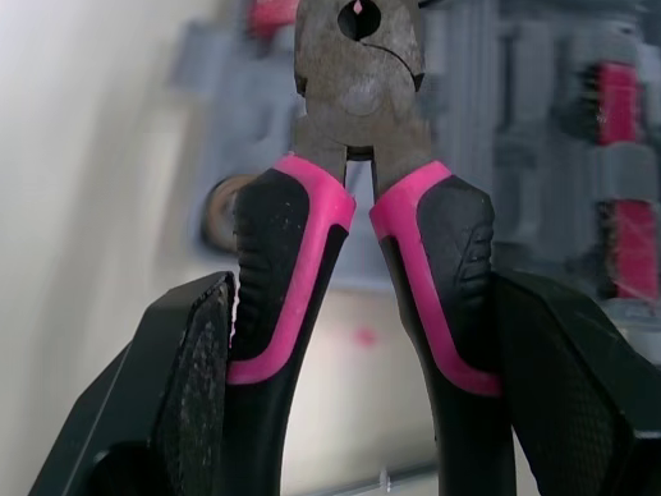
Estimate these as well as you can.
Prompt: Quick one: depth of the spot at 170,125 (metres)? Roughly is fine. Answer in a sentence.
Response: In camera coordinates, the spot at 170,125 has a depth of 0.24 m.

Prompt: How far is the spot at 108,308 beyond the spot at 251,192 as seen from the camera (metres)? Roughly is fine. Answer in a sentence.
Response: The distance from the camera to the spot at 108,308 exceeds that to the spot at 251,192 by 0.12 m.

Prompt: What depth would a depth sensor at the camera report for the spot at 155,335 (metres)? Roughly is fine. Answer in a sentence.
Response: From the lens, the spot at 155,335 is about 0.07 m away.

